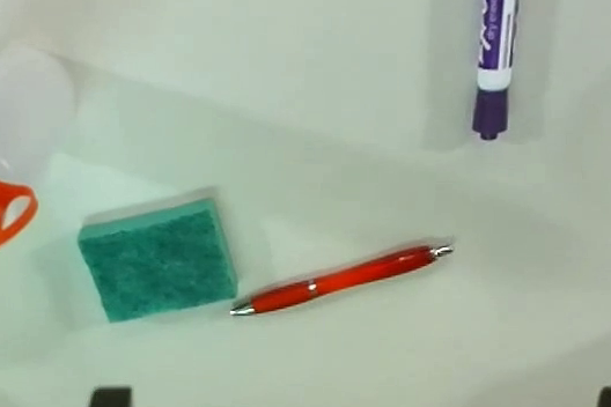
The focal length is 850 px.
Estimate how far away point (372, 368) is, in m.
0.55
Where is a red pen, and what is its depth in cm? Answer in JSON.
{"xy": [411, 259], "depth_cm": 50.1}
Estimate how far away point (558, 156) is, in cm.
47.6
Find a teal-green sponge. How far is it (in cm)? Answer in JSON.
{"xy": [154, 253], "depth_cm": 49.5}
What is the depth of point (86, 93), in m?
0.47
